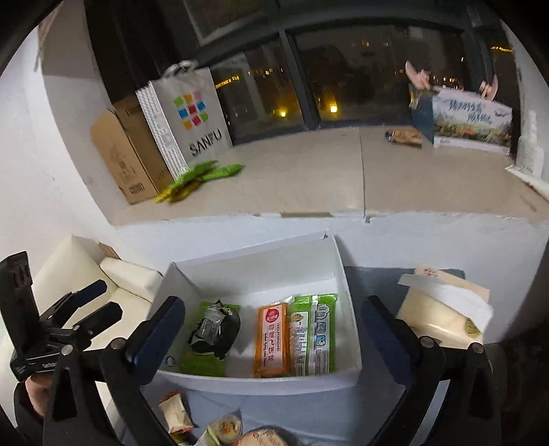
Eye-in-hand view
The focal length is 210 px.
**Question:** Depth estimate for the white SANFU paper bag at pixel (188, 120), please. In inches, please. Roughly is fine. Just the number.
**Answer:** 25

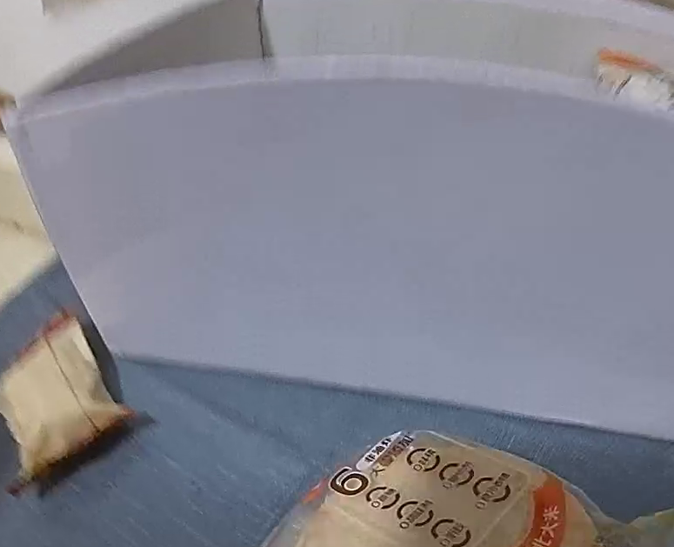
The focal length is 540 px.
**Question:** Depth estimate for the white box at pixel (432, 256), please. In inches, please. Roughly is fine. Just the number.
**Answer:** 6

